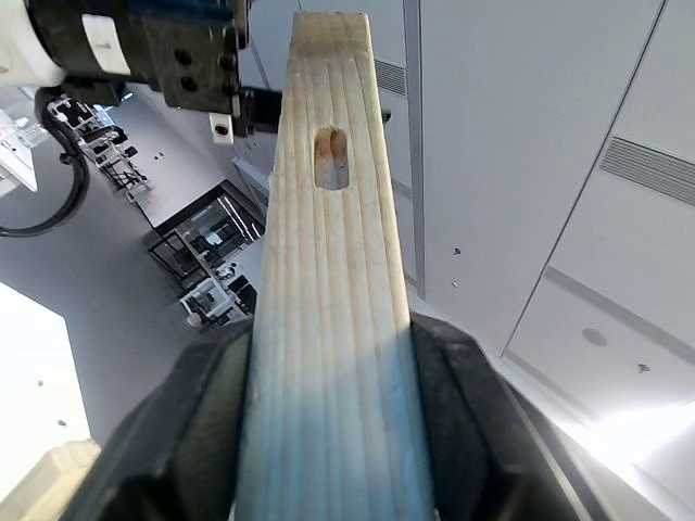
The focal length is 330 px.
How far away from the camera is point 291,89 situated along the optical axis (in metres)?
0.130

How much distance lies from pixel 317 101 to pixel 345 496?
0.426 feet

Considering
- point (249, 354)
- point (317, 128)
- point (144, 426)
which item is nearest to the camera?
point (144, 426)

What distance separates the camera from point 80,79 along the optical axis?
151mm

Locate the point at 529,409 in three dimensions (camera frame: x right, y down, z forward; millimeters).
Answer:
(33, 22, 59)

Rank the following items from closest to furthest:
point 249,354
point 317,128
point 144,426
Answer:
1. point 144,426
2. point 249,354
3. point 317,128

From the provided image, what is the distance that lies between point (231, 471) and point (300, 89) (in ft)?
0.434

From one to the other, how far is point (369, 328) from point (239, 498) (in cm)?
4.7

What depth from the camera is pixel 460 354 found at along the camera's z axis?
6.9 centimetres

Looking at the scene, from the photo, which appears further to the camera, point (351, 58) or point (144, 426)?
point (351, 58)

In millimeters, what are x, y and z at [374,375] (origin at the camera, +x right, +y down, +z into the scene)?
(8, 21, 80)

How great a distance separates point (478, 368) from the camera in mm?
65

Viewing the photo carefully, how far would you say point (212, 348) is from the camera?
7.0 centimetres

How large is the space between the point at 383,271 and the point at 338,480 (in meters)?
0.053

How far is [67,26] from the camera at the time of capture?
5.02 inches

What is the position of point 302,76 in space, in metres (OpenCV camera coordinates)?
(-0.017, -0.086, 0.135)

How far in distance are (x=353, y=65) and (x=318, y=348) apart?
12.2 centimetres

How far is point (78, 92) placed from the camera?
158 mm

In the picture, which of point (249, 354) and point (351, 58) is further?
point (351, 58)

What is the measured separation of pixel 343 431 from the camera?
0.074m

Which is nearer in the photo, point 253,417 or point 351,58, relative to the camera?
point 253,417

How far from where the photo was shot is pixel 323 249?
0.320 ft
